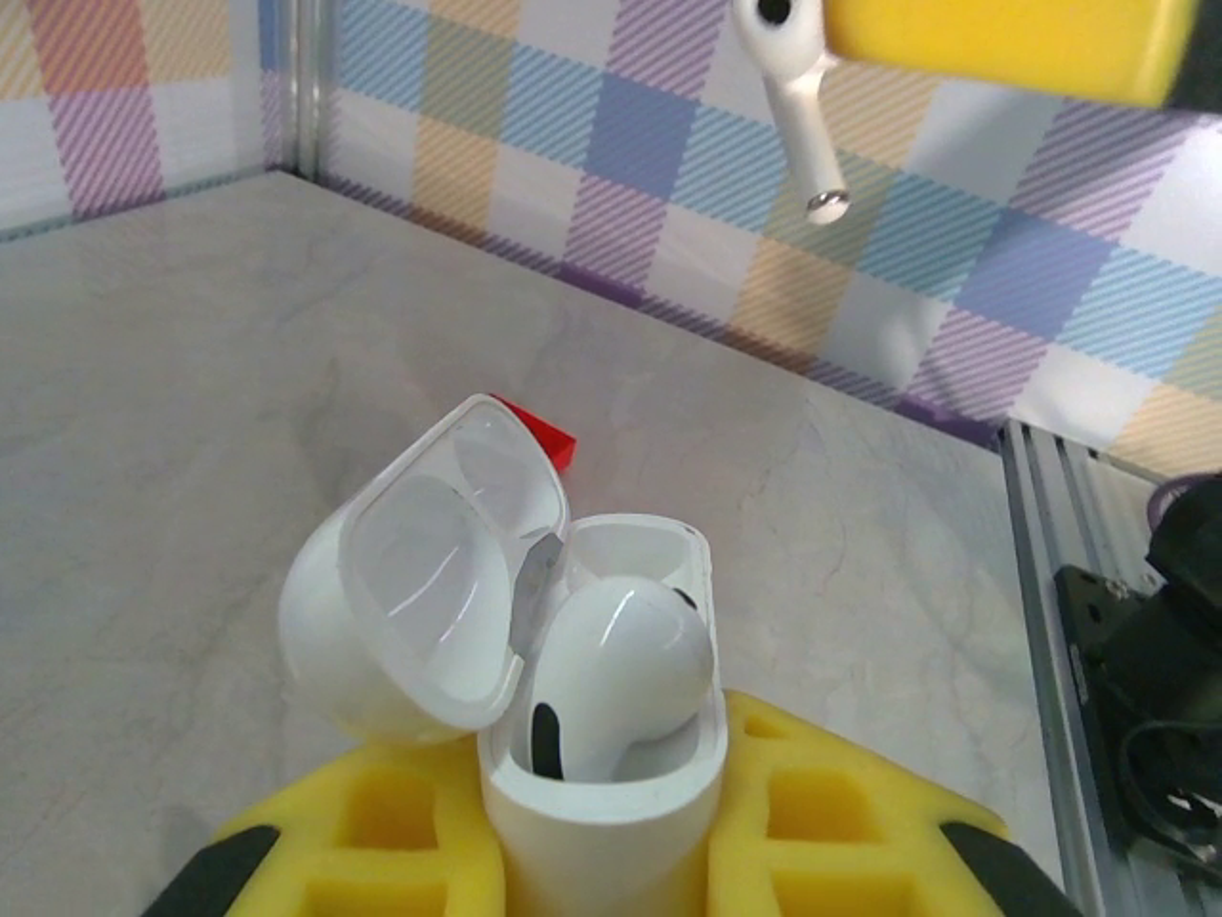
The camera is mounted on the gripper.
Can you estimate how far the seated earbud located at [615, 660] is from the open charging case located at [608, 826]? Answer: 1.2 cm
Quick check: width of the seated earbud? Answer: 1.5 cm
